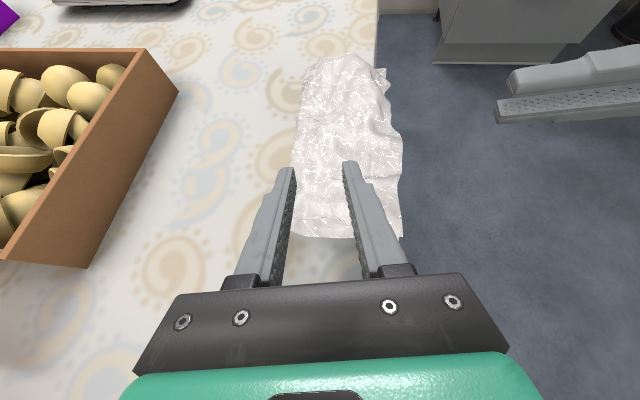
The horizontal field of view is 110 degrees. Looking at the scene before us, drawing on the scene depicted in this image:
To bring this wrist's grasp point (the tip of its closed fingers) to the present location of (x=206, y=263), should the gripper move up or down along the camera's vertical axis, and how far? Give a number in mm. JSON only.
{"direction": "down", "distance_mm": 69}

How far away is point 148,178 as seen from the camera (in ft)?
0.70

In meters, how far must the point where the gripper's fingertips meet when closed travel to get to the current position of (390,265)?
0.10

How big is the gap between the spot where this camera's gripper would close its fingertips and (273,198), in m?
0.05

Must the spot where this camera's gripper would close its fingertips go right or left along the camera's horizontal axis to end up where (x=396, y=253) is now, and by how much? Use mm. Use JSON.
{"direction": "right", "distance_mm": 29}

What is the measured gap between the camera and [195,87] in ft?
0.86

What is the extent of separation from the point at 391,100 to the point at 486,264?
2.906 ft

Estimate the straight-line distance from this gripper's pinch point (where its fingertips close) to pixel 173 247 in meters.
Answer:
0.13

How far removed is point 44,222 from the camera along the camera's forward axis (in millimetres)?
154

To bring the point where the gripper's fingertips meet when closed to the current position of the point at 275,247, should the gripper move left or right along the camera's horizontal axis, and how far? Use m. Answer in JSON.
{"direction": "left", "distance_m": 0.017}

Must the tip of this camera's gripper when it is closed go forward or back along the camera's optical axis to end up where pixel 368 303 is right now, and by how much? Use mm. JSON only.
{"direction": "back", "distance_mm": 111}

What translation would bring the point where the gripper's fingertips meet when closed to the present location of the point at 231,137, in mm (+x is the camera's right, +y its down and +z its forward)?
(-88, -44, 59)

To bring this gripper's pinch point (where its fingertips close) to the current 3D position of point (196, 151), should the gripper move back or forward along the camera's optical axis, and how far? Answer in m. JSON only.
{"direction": "forward", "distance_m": 0.056}

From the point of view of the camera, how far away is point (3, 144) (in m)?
0.20

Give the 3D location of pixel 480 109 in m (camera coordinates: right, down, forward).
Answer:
(0.806, -0.454, 1.127)

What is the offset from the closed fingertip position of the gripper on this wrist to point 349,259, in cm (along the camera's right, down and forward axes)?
(2.3, 6.4, 0.2)

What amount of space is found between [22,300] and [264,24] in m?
0.37

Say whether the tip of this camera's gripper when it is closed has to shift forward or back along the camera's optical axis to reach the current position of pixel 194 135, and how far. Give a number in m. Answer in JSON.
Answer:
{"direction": "forward", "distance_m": 0.064}

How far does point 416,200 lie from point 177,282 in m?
0.95

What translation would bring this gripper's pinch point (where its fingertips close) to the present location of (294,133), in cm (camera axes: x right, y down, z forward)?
(-2.4, -4.6, 5.5)
